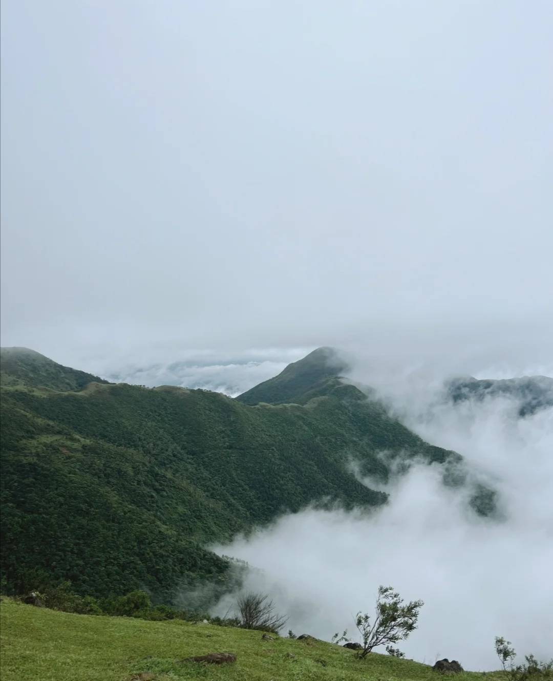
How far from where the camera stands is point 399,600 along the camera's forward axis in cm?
4509

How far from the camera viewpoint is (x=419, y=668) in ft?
138

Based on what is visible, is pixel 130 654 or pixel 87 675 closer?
pixel 87 675

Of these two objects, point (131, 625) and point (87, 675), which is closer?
point (87, 675)

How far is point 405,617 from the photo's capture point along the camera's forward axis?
143ft

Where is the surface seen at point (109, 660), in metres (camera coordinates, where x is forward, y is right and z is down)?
(29.36, -13.28, 25.40)

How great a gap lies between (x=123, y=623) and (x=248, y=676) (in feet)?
79.3

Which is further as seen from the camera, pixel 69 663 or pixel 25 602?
pixel 25 602

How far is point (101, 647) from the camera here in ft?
108

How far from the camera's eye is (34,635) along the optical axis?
3347 centimetres

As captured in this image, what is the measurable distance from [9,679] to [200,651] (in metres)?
15.8

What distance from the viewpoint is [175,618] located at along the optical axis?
6272 centimetres

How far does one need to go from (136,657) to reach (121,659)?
4.17ft

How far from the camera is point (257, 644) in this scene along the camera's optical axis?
133ft

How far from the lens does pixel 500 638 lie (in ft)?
132

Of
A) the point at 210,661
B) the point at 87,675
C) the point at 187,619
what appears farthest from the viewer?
the point at 187,619

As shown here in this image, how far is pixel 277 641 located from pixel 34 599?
34169 mm

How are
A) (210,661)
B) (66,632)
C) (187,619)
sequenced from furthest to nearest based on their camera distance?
(187,619), (66,632), (210,661)

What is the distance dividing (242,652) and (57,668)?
57.3 ft

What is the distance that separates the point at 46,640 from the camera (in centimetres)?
3272

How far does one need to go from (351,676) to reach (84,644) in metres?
23.9

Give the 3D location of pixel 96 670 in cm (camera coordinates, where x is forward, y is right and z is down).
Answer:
(2644, -1291, 2360)

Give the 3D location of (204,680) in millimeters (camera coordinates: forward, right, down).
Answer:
(26297, -5154, 24203)
